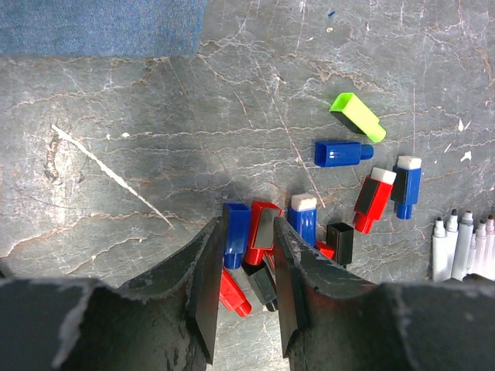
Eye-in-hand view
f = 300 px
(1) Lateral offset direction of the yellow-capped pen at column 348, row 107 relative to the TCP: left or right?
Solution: right
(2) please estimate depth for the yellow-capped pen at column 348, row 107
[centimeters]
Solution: 15.6
